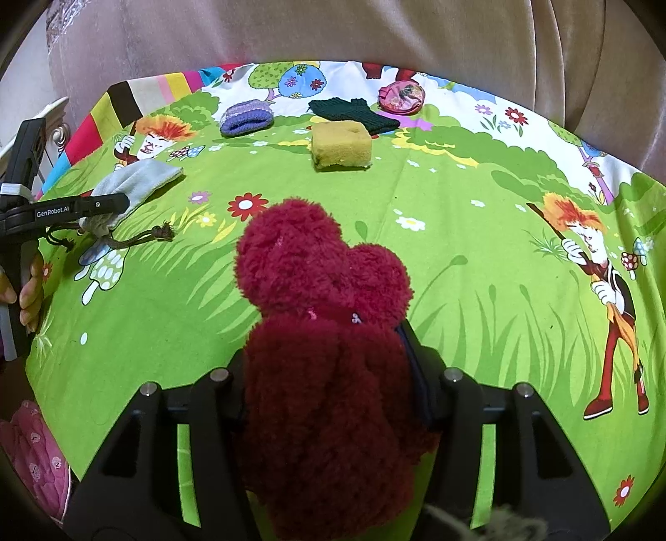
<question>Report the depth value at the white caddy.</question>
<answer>I don't see the white caddy anywhere in the frame.</answer>
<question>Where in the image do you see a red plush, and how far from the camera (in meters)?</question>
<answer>(324, 333), 0.079 metres</answer>
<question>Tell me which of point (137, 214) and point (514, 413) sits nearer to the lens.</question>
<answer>Point (514, 413).</answer>
